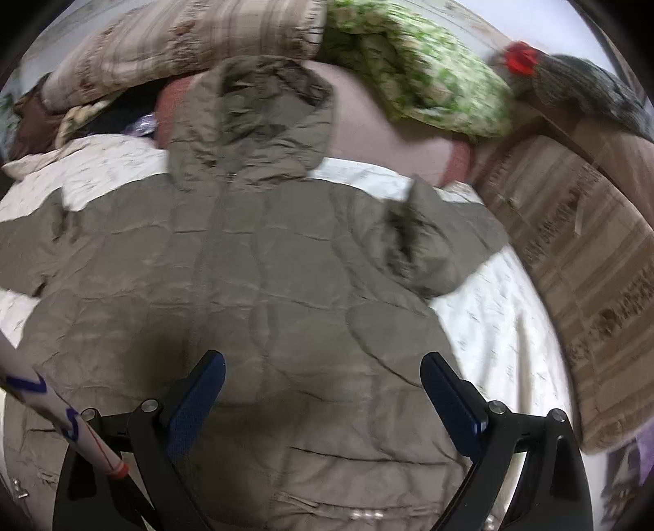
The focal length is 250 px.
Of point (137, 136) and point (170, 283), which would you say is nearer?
point (170, 283)

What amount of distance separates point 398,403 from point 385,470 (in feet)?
0.197

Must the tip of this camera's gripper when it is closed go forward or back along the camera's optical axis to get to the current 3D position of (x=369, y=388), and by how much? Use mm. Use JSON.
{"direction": "forward", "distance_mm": 68}

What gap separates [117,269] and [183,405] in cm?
23.3

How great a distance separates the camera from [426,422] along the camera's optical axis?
0.178 meters

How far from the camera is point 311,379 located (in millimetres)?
195

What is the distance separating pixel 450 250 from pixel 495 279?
0.689 ft

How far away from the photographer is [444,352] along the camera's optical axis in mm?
231

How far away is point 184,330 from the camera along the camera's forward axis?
19.7 centimetres

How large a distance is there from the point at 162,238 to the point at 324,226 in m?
0.205

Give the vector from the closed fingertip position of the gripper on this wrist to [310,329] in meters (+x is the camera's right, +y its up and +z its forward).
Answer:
(-0.012, -0.008, 0.099)

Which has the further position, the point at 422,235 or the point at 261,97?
the point at 261,97

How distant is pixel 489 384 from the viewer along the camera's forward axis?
0.821ft

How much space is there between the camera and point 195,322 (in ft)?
0.676

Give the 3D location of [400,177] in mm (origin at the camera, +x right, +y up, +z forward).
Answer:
(178, 239, 523)

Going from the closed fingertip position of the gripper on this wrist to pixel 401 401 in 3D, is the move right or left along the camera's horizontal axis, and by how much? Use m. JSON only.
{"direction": "right", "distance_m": 0.066}

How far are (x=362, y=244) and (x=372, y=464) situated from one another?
0.249 m

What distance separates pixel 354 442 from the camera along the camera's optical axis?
0.166 m

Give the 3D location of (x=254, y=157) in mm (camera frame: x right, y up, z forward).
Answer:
(-104, 189, 340)

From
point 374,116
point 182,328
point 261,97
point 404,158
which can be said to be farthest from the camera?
point 404,158

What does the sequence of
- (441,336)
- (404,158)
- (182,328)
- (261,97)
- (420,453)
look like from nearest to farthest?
(420,453) → (182,328) → (441,336) → (261,97) → (404,158)

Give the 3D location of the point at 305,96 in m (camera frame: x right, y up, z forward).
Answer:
(-0.033, 0.334, 0.363)

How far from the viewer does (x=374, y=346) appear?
22.6 cm

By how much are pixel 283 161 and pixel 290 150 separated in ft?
0.077

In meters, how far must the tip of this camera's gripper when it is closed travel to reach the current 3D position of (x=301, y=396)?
0.080

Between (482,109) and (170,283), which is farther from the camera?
(482,109)

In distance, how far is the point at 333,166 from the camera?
47.6 cm
